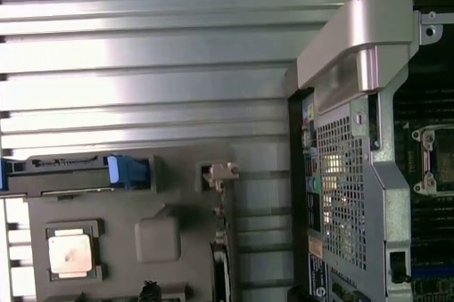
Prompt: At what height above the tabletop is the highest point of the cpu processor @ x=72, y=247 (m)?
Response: 0.022 metres

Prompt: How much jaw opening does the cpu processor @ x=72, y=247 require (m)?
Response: 0.049 metres

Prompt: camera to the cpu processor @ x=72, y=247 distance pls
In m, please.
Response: 0.357 metres

